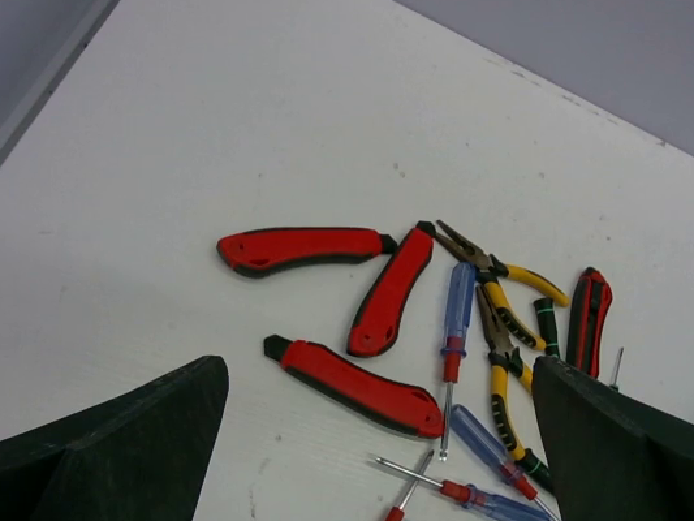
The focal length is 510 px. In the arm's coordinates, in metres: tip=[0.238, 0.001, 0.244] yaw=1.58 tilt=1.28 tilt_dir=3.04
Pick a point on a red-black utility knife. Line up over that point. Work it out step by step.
Red-black utility knife: pixel (257, 252)
Where the gripper would land: (269, 453)
Gap right in the picture ~ -0.026 m
Gap up in the picture ~ 0.154 m
Picture right, in the arm's axes = (cos(yaw), sin(yaw)) = (cos(1.58), sin(1.58)) = (-0.009, 1.000)
Picture up, in the arm's axes = (-sin(yaw), cos(yaw)) = (-1.000, -0.009)
Move = gap right * picture right + gap up * picture up = -0.026 * (-0.009, 1.000) + 0.154 * (-1.000, -0.009) = (-0.154, -0.027) m
Goal = tip + move = (0.238, 0.001) + (-0.154, -0.027) = (0.084, -0.026) m
Length of the move = sqrt((-0.154)**2 + (-0.027)**2) = 0.156 m
Lined up before the move (within 0.02 m)? 0.156 >= 0.02, so no
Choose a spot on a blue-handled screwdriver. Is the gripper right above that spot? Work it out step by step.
Blue-handled screwdriver: pixel (462, 280)
Where the gripper would land: (269, 453)
Gap right in the picture ~ 0.162 m
Gap up in the picture ~ 0.162 m
Picture right, in the arm's axes = (cos(yaw), sin(yaw)) = (cos(1.58), sin(1.58)) = (-0.009, 1.000)
Picture up, in the arm's axes = (-sin(yaw), cos(yaw)) = (-1.000, -0.009)
Move = gap right * picture right + gap up * picture up = 0.162 * (-0.009, 1.000) + 0.162 * (-1.000, -0.009) = (-0.163, 0.161) m
Goal = tip + move = (0.238, 0.001) + (-0.163, 0.161) = (0.075, 0.162) m
Length of the move = sqrt((-0.163)**2 + 0.161**2) = 0.229 m
Lined up (within 0.02 m)? 0.229 >= 0.02, so no
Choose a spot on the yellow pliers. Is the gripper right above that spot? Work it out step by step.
Yellow pliers: pixel (465, 250)
Where the gripper would land: (269, 453)
Gap right in the picture ~ 0.173 m
Gap up in the picture ~ 0.200 m
Picture right, in the arm's axes = (cos(yaw), sin(yaw)) = (cos(1.58), sin(1.58)) = (-0.009, 1.000)
Picture up, in the arm's axes = (-sin(yaw), cos(yaw)) = (-1.000, -0.009)
Move = gap right * picture right + gap up * picture up = 0.173 * (-0.009, 1.000) + 0.200 * (-1.000, -0.009) = (-0.202, 0.171) m
Goal = tip + move = (0.238, 0.001) + (-0.202, 0.171) = (0.036, 0.172) m
Length of the move = sqrt((-0.202)**2 + 0.171**2) = 0.265 m
Lined up (within 0.02 m)? 0.265 >= 0.02, so no
